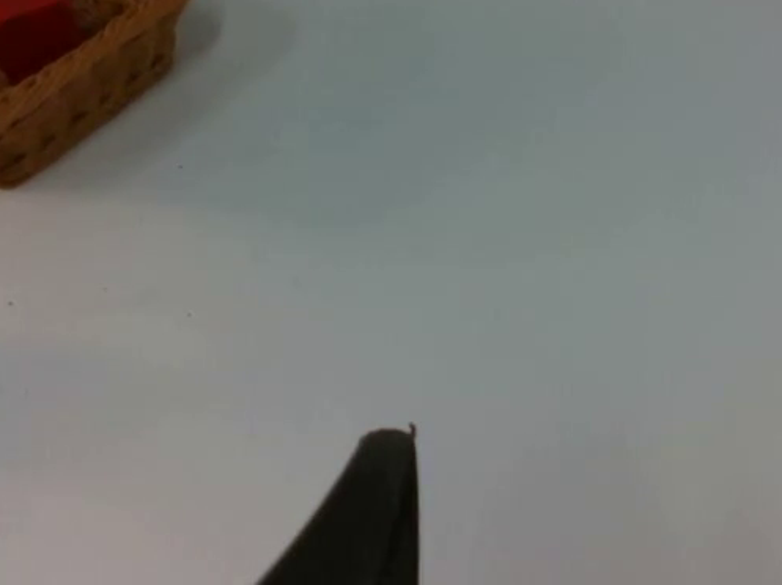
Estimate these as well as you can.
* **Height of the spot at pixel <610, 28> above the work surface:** 0 centimetres
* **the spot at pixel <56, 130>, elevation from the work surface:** 2 centimetres
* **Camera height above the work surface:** 39 centimetres
